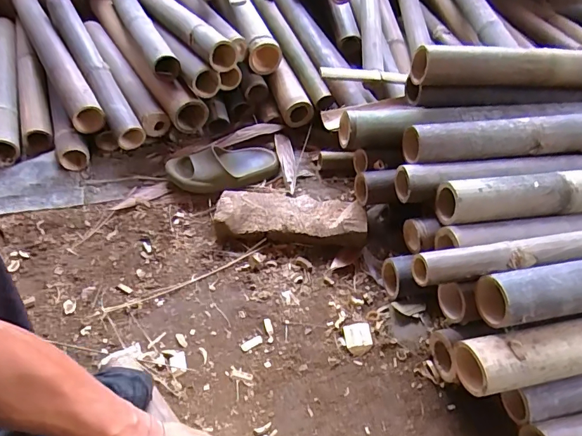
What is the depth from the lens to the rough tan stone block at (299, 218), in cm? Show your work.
Edge pixels: (212, 215), (367, 222)
Physical size across the view ≈ 31.1 cm
Size in pixels = sqrt((367 - 212)^2 + (222 - 215)^2) = 155 px
Focal length ≈ 430 px
Distance = focal length * physical size / size in pixels = 430 * 31.1 / 155 = 86.3 cm
